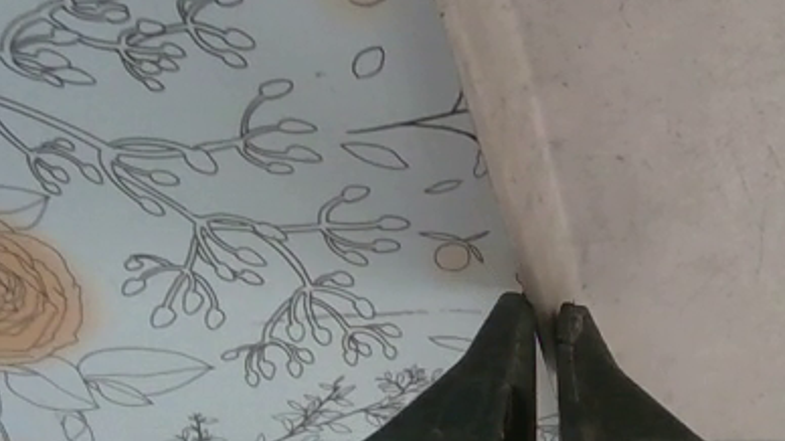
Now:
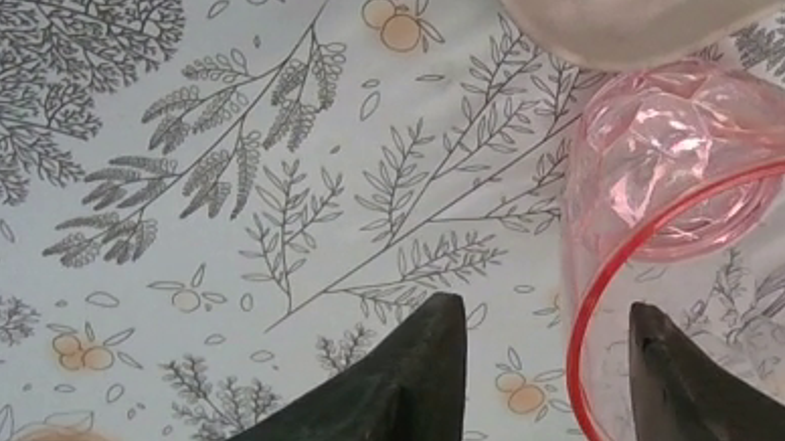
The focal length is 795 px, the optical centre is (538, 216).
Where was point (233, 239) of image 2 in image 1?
out of view
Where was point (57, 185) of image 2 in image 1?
out of view
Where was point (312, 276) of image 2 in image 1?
out of view
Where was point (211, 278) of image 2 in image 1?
out of view
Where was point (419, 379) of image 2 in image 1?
on the gripper
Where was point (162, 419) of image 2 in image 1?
out of view
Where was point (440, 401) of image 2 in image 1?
on the gripper
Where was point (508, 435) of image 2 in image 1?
out of view
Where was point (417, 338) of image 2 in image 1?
on the gripper
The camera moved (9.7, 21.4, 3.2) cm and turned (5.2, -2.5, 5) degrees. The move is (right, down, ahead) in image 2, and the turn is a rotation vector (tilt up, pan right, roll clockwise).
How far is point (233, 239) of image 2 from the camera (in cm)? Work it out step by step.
Same point in image 1: out of view, so can't triangulate
Estimated depth ≈ 23.1 cm
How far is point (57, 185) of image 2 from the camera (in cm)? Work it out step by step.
Same point in image 1: out of view, so can't triangulate
Estimated depth ≈ 21.7 cm
